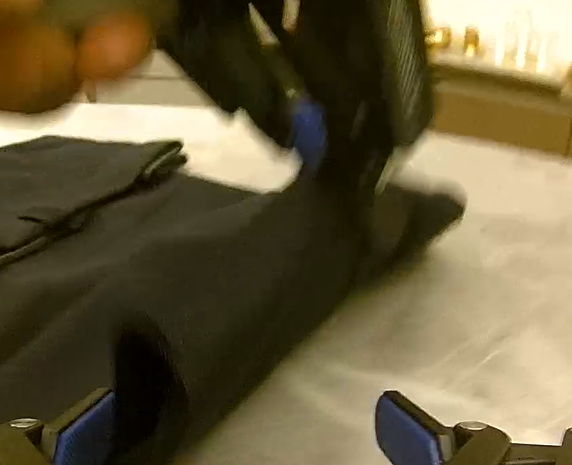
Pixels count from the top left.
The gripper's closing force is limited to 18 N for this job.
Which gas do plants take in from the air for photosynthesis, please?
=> Carbon dioxide
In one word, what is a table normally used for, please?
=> Support
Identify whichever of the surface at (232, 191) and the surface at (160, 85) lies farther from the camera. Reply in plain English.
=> Looks like the surface at (160, 85).
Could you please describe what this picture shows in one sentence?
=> A gripper's view of dark fabric on a pale, mottled surface, with a blurry dark object and part of a hand above it.
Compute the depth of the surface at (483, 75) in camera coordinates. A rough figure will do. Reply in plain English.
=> Maybe 52 in.
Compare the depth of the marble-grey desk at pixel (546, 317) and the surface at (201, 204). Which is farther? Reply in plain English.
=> I'd go with the surface at (201, 204).
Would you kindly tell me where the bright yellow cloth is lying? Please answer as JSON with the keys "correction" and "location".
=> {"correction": "the cloth is black or very dark, not bright yellow", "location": "on the pale, mottled surface"}
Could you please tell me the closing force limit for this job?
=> The closing force limit is 18 N.
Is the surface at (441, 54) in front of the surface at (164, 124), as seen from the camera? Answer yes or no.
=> no
